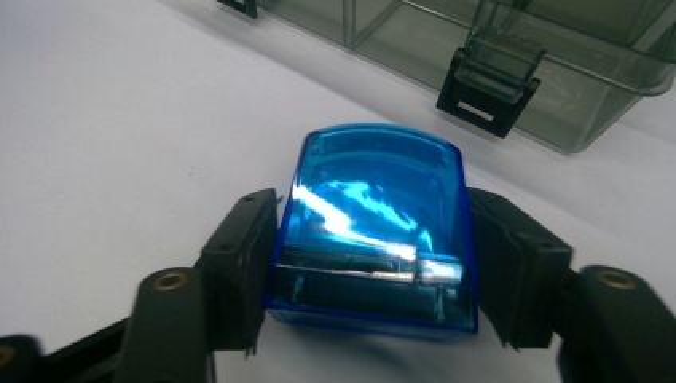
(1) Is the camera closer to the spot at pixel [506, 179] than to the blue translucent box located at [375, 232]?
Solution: No
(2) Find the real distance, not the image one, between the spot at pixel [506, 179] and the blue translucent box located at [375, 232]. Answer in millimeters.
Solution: 64 mm
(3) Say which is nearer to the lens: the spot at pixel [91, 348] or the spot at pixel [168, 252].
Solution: The spot at pixel [91, 348]
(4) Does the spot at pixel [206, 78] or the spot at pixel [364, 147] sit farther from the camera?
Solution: The spot at pixel [206, 78]
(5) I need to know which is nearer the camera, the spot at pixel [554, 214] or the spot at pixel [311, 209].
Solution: The spot at pixel [311, 209]
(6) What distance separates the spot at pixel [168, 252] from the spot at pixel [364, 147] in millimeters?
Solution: 70 mm
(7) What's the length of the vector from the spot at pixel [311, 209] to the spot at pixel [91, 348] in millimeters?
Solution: 49 mm
